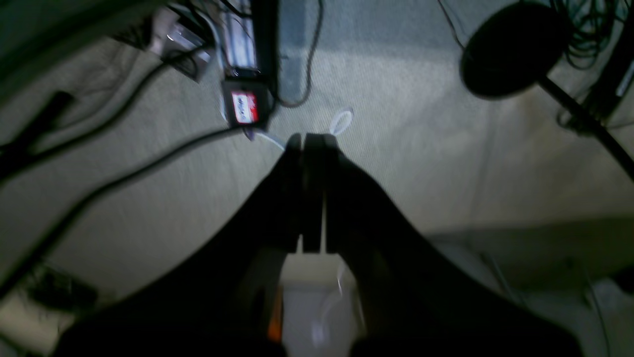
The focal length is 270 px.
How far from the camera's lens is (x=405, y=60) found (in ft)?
1.691

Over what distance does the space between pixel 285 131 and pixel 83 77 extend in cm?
41.5

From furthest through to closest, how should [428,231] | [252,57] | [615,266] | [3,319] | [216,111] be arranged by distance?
1. [3,319]
2. [615,266]
3. [428,231]
4. [216,111]
5. [252,57]

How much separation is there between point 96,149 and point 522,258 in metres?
1.375

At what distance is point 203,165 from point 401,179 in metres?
0.519

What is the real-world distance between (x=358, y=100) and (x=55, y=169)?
0.803 m

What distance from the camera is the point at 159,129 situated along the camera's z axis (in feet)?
2.053

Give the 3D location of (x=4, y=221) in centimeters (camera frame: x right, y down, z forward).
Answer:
(-98.7, 13.4, 83.8)

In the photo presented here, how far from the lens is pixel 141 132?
0.630 metres

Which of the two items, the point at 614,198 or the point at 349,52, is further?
the point at 614,198

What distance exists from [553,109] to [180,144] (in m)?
0.848

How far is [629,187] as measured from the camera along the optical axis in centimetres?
74.5

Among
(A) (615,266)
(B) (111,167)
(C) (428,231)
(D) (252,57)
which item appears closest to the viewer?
(D) (252,57)

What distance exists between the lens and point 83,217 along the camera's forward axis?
2.725 feet

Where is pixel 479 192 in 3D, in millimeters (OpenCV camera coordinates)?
(452, 37, 753)

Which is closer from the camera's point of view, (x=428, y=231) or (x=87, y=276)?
(x=428, y=231)

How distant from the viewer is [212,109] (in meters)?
0.595

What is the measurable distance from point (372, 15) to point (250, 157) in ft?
1.352

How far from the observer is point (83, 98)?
57.4 cm

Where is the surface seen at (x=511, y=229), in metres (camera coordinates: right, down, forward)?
(0.623, 0.161, 0.865)

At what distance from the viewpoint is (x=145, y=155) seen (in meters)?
0.677

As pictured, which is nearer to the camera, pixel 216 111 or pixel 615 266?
pixel 216 111

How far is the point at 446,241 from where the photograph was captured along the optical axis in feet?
2.968
